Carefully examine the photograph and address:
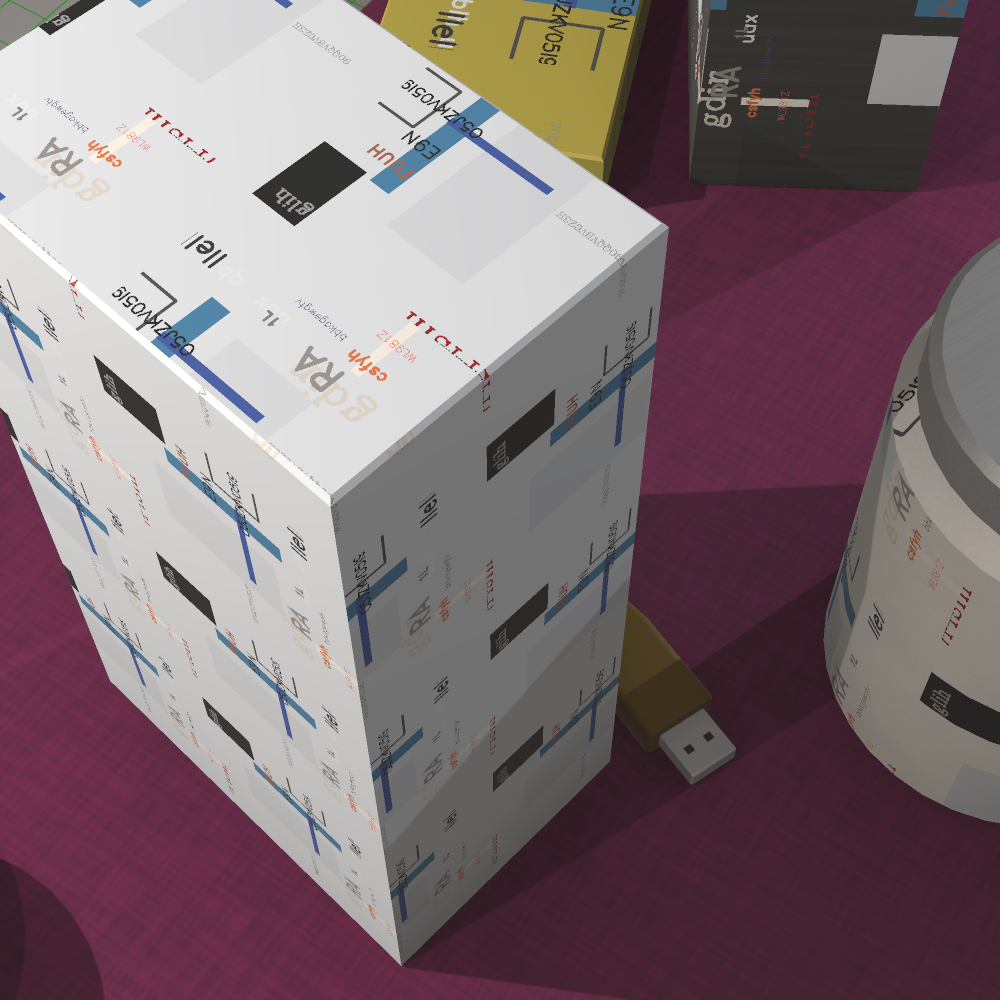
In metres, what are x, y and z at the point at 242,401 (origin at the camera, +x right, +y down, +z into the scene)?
(-0.033, -0.013, 0.233)

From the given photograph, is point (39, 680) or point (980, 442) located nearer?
point (980, 442)

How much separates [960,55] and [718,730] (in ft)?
0.758

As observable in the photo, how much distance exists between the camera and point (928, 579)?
33.4 centimetres

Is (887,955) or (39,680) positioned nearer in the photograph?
(887,955)

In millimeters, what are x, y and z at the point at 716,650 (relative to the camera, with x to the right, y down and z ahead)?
(49, 34, 413)

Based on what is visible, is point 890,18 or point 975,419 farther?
point 890,18

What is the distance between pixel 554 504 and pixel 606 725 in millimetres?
109

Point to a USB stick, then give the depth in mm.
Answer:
(667,702), 395 mm

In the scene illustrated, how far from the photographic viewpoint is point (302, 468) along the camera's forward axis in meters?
0.228

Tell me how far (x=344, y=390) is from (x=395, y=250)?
0.024 metres

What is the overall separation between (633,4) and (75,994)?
297 mm

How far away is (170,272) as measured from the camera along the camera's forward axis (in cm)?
24.5

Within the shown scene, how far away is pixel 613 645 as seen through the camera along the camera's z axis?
13.69 inches

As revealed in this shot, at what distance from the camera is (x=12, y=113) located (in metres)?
0.261

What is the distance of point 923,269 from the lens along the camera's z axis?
1.555ft

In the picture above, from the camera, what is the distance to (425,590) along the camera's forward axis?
264 mm

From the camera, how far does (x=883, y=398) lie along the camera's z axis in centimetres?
45.1
